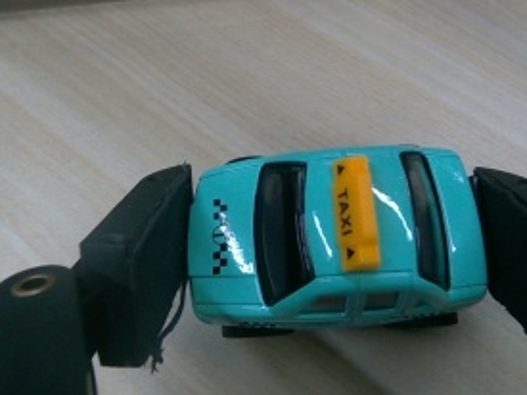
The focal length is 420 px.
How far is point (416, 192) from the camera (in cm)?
7.9
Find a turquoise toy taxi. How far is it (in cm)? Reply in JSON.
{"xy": [336, 242], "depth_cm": 7.3}
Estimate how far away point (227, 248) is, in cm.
7.8
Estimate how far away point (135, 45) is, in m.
0.145
